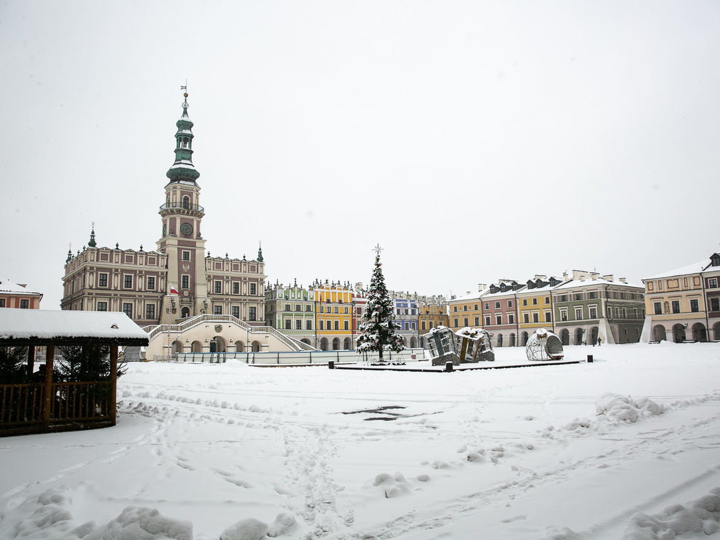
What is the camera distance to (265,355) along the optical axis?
39930 millimetres

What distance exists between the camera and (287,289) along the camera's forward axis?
239ft

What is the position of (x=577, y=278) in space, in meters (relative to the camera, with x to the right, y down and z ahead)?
(30.41, 1.14, 69.80)

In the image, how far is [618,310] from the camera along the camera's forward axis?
216 ft

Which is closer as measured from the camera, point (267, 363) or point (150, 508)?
point (150, 508)

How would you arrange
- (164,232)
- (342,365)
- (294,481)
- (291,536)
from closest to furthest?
(291,536) → (294,481) → (342,365) → (164,232)

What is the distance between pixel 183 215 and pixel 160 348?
19.6m

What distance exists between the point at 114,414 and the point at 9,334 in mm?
2469

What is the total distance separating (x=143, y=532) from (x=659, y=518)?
14.7 ft

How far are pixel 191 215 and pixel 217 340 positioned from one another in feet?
54.5

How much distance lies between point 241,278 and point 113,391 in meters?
55.9

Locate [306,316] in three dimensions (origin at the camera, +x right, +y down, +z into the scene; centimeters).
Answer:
(-782, 681, 7354)

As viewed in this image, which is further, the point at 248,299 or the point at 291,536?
the point at 248,299

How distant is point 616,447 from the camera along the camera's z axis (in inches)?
279

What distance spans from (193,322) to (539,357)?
35.1m

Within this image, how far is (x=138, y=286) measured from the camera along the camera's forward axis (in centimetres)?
5834

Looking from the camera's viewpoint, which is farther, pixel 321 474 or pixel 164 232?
pixel 164 232

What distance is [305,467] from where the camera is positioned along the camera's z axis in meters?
6.53

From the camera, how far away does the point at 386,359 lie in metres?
38.3

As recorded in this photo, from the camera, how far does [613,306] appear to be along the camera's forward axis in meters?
65.2

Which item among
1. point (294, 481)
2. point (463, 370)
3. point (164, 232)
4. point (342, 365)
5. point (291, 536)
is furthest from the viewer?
point (164, 232)

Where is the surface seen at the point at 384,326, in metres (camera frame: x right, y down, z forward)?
(1.81, 4.12, 36.75)

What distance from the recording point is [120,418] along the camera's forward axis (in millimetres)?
11038
